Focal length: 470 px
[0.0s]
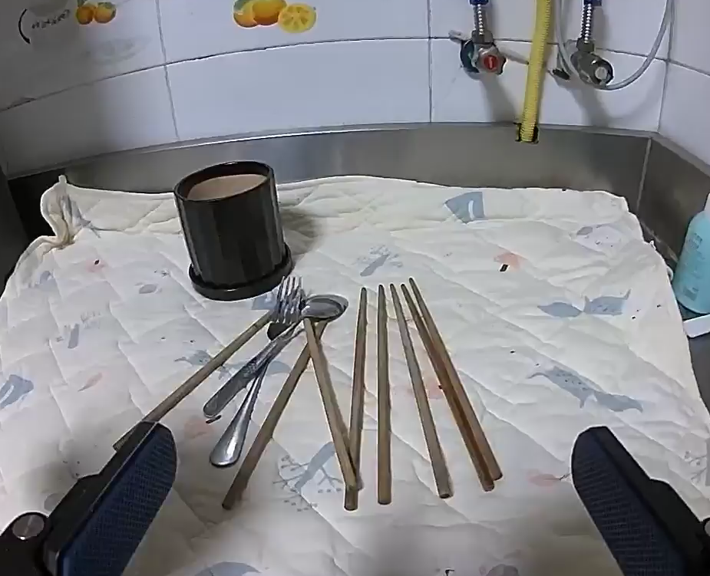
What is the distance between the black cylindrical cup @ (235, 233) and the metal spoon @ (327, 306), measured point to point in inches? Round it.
4 inches
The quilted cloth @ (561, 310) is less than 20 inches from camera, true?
yes
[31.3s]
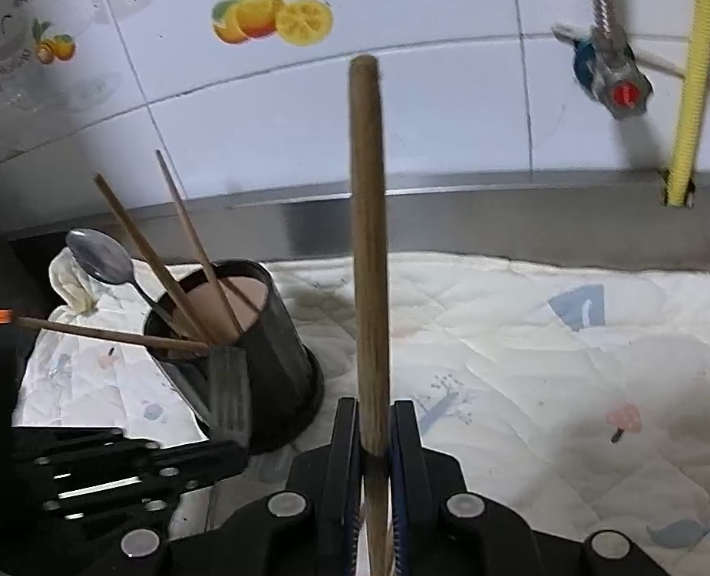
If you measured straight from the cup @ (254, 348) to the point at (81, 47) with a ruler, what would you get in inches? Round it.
14 inches
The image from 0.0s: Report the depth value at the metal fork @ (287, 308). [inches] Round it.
18 inches
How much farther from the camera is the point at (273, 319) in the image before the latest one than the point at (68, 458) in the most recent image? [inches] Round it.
9 inches
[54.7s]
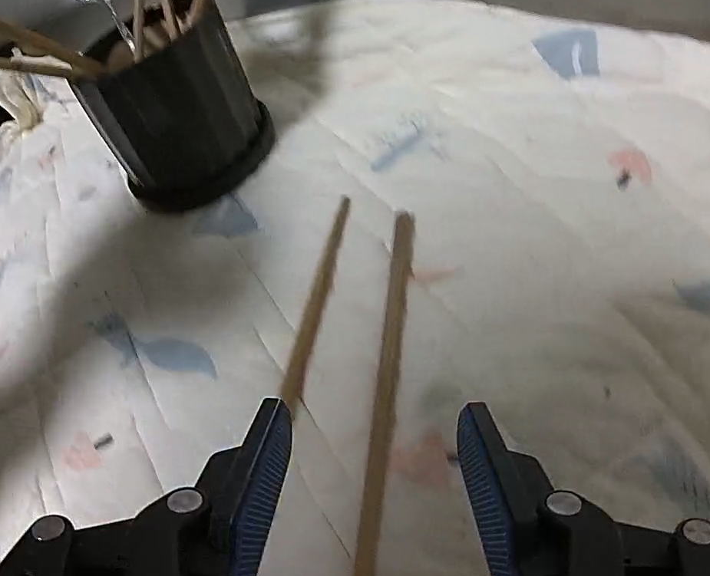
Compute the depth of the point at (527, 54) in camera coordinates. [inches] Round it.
11 inches
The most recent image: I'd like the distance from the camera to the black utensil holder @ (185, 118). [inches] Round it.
10 inches
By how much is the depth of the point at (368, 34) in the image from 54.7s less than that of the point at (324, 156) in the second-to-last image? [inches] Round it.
3 inches
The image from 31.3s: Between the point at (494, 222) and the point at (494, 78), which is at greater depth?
the point at (494, 222)
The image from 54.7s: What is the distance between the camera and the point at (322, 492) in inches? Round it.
7 inches
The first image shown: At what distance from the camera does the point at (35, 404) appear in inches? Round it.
14 inches
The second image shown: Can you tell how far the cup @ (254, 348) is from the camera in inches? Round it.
12 inches
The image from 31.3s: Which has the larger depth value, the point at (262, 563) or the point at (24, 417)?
the point at (24, 417)
